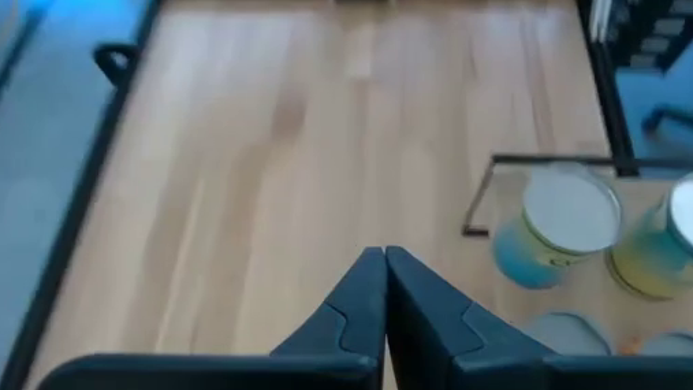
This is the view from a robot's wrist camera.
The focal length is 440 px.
What is the true 3D distance from the surface at (595,241) to the surface at (578,78)? Answer in meters. Roughly is fine. -> 0.46 meters
Camera distance of the surface at (648,118)? Answer in meters. Roughly is fine. -> 1.57 meters
Please compute the straight-line distance between the surface at (528,270) and the surface at (639,249). Answer in meters. Roughly is fine. -> 0.08 meters
Between the surface at (354,33) and the surface at (528,270), which is at greater depth? -> The surface at (354,33)
I'm trying to tell which is farther from the camera, the surface at (639,249) or the surface at (578,78). -> The surface at (578,78)
Between the surface at (648,118) and the surface at (354,33), what's the distance? Answer in meters. Roughly is fine. -> 1.35 meters
